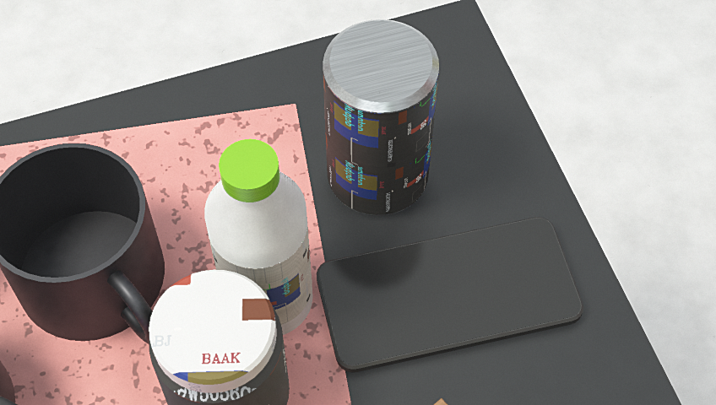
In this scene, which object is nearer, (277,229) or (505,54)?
(277,229)

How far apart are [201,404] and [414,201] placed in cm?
21.2

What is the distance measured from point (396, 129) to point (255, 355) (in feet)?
0.512

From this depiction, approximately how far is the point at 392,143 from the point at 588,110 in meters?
0.916

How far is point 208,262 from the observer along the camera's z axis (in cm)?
73.4

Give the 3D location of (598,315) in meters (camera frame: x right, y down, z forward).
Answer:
(0.146, 0.069, 0.716)

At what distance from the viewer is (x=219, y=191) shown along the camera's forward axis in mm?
611

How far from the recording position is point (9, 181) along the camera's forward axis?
68.0 centimetres

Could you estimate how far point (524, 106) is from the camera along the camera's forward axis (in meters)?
0.795

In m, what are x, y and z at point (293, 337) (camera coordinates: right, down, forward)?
(-0.039, 0.082, 0.708)

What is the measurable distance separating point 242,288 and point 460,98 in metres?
0.253

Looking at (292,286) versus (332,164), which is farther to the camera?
(332,164)

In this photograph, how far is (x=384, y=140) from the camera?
0.673 m

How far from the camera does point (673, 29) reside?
161.4 cm

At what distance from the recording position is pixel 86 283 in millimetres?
647

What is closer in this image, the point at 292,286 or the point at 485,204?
the point at 292,286

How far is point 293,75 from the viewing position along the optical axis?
808mm
